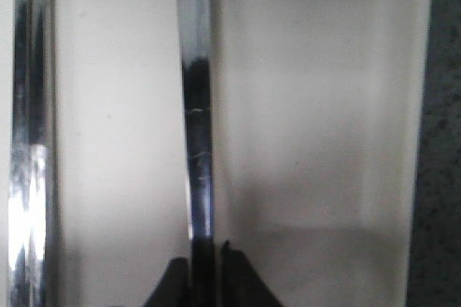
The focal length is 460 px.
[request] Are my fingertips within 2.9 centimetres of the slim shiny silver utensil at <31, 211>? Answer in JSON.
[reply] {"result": false}
